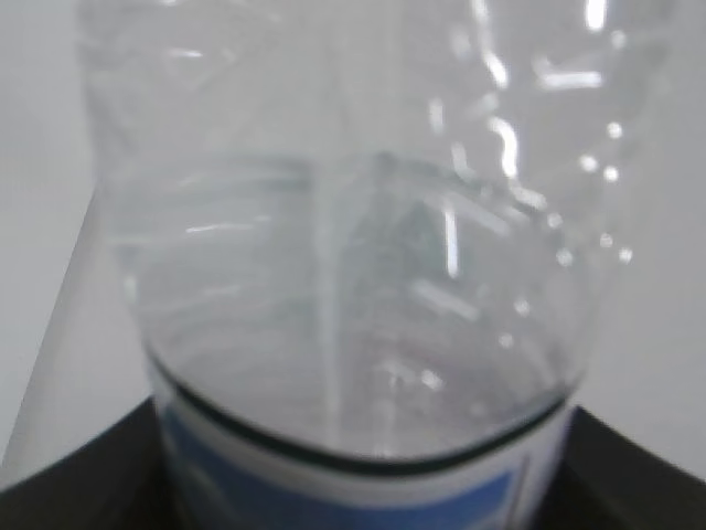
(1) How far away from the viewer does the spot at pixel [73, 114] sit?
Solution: That's 45.6 centimeters.
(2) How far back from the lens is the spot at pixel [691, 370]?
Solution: Roughly 31.3 centimeters.
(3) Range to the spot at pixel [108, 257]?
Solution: I'd say 46.1 centimeters.
